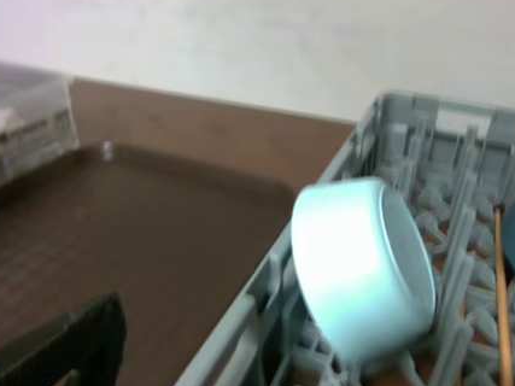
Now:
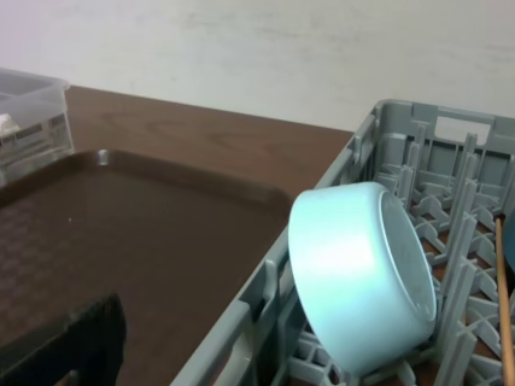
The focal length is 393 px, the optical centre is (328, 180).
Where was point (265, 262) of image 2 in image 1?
[270, 256]
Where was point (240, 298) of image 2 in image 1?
[246, 292]
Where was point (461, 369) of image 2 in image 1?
[459, 359]
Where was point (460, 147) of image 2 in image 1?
[460, 139]
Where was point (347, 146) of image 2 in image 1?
[349, 139]
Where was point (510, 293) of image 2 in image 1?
[508, 284]
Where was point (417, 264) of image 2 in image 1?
[417, 258]
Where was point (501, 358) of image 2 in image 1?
[497, 346]
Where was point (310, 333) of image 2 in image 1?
[313, 323]
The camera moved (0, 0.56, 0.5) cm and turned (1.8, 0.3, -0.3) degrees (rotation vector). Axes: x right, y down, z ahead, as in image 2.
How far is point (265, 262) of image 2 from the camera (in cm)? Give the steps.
In image 1: (270, 256)
Lens distortion: small
With the camera's turn undone = (270, 256) rotated by (-1.8, -0.3, 0.3) degrees = (267, 269)
Disparity in y = 269 − 262 = 7 px, too small to triangulate
Estimated depth ≈ 21.5 cm
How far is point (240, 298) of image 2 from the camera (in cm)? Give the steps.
In image 1: (246, 292)
Lens distortion: small
With the camera's turn undone = (246, 292) rotated by (-1.8, -0.3, 0.3) degrees = (242, 305)
Disparity in y = 305 − 298 = 7 px, too small to triangulate
Estimated depth ≈ 19.0 cm
